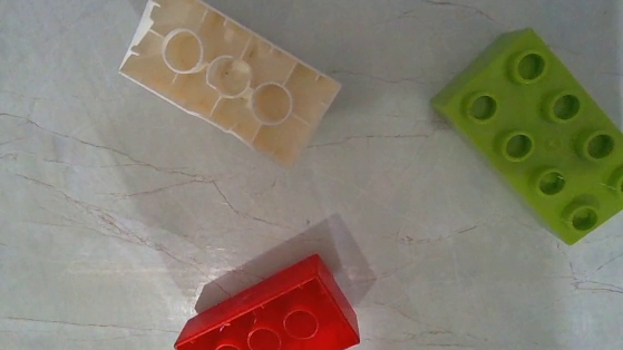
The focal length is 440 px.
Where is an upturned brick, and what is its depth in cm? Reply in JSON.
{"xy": [230, 69], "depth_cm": 13.9}
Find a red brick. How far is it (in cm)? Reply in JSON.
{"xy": [266, 330], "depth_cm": 16.4}
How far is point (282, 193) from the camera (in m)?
0.169
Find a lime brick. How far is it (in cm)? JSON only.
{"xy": [534, 133], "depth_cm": 13.3}
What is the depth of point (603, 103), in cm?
14.5
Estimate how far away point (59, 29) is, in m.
0.161
